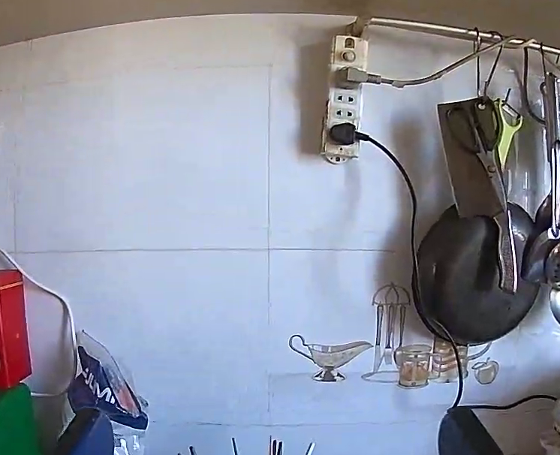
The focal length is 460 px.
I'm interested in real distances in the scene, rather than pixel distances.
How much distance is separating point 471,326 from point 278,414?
346 millimetres

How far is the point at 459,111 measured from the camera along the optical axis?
643 millimetres

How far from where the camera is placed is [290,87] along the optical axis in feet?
2.329

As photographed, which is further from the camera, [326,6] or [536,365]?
[536,365]

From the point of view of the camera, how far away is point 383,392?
2.367 feet

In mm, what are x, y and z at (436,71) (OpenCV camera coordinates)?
(256, -264, 705)

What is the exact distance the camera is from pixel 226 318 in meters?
0.716

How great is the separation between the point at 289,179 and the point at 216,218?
12.7 cm

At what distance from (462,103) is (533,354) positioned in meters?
0.460

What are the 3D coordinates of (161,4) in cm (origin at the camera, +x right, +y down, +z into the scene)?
(-18.1, -35.4, 64.5)

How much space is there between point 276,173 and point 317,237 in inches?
4.65

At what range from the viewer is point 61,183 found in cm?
70.8

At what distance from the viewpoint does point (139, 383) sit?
71.6cm

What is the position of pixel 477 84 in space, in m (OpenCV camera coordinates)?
(0.333, -0.252, 0.710)

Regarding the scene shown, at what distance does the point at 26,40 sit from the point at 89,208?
35.0cm

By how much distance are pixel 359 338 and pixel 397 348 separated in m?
0.067

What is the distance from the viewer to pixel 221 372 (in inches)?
28.24

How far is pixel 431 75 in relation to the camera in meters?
0.704

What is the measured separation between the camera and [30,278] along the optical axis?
0.710 metres
